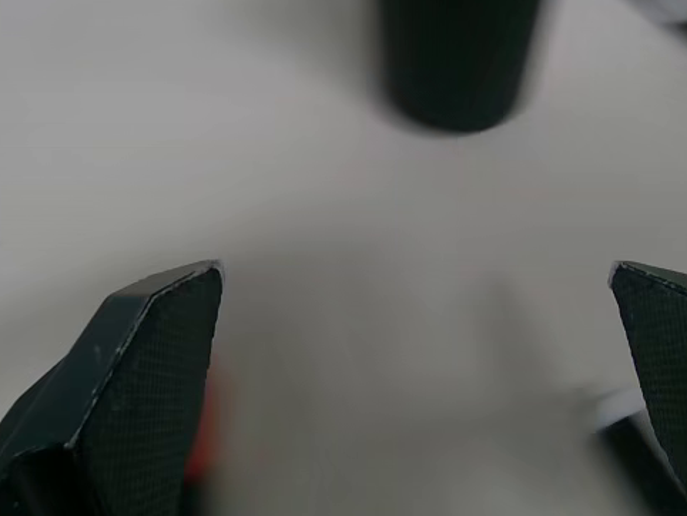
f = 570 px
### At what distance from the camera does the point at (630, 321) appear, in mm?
97 mm from the camera.

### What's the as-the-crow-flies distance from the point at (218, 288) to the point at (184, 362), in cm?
roughly 2.2 cm

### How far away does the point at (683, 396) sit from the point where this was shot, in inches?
Depth: 3.1 in.

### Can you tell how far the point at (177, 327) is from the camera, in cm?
Looks like 8.1 cm.

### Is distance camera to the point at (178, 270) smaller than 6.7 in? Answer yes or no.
yes

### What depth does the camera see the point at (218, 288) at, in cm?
I'd estimate 10.3 cm.

